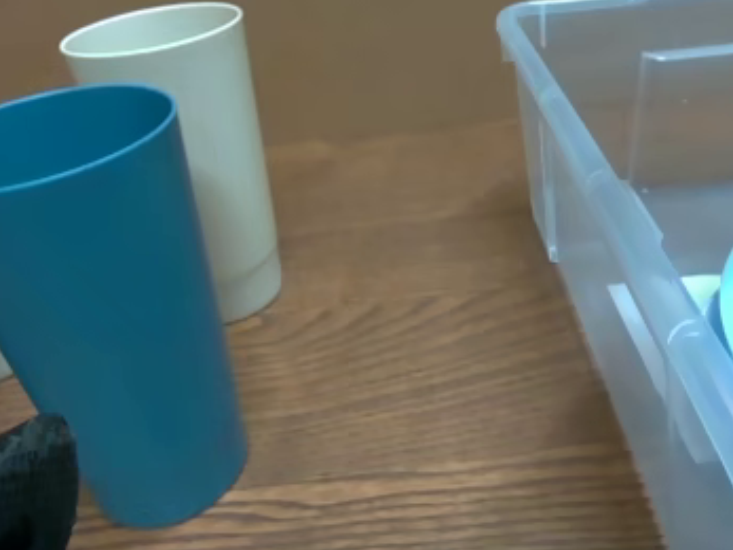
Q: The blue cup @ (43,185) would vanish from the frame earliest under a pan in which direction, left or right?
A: right
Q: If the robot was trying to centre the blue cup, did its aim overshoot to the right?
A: yes
